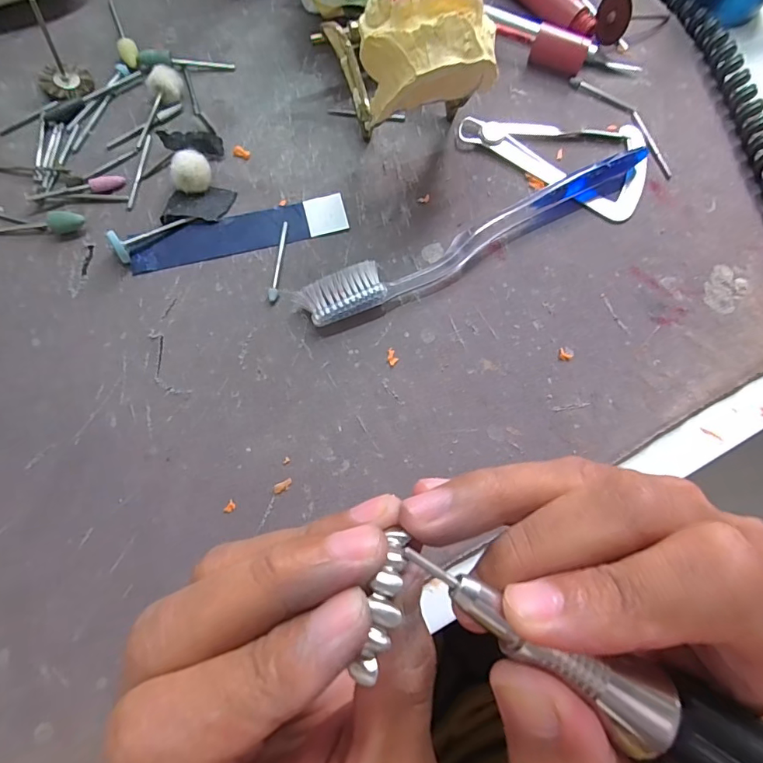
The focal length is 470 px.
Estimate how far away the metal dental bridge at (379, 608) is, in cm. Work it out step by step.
Opposite edges: (402, 530), (365, 687)
Actual span across the view ≈ 3.5 cm
Span in the image = √((402 − 365)² + (687 − 530)²) = 161 px
Distance = focal length × actual span ÷ span in the image = 470 × 3.5 ÷ 161 = 10.2 cm
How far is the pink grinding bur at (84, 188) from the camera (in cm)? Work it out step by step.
Opposite edges: (31, 195), (124, 186)
Actual span across the view ≈ 4.6 cm
Span in the image = √((124 − 31)² + (195 − 186)²) = 93 px
Distance = focal length × actual span ÷ span in the image = 470 × 4.6 ÷ 93 = 23.2 cm
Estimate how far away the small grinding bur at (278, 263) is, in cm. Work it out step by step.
Opposite edges: (283, 222), (272, 305)
Actual span across the view ≈ 4.0 cm
Span in the image = √((283 − 272)² + (305 − 222)²) = 84 px
Distance = focal length × actual span ÷ span in the image = 470 × 4.0 ÷ 84 = 22.4 cm
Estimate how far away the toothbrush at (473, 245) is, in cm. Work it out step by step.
Opposite edges: (300, 308), (646, 163)
Actual span across the view ≈ 18.0 cm
Span in the image = √((646 − 300)² + (308 − 163)²) = 375 px
Distance = focal length × actual span ÷ span in the image = 470 × 18.0 ÷ 375 = 22.6 cm
